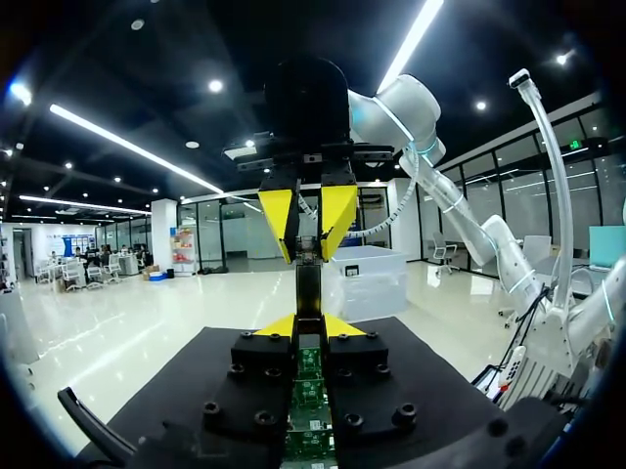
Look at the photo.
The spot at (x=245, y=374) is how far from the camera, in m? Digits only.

0.06

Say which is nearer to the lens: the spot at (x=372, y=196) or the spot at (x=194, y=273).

spot at (x=194, y=273)

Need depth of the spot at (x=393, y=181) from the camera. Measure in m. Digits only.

5.42

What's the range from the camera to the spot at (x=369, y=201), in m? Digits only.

5.70

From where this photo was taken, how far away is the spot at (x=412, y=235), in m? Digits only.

5.32

